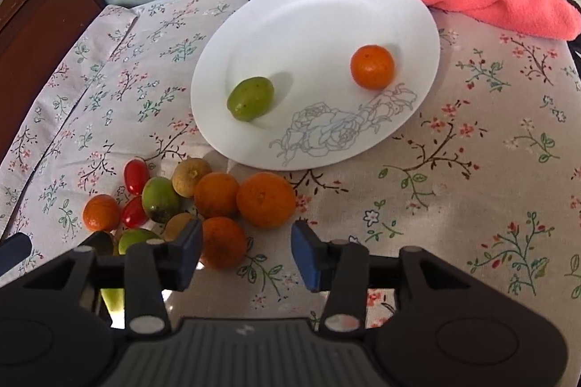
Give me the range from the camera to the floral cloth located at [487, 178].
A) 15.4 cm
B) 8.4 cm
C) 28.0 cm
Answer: A)
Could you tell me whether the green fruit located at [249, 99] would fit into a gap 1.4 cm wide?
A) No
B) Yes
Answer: A)
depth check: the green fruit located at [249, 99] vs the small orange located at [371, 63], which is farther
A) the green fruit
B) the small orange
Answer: A)
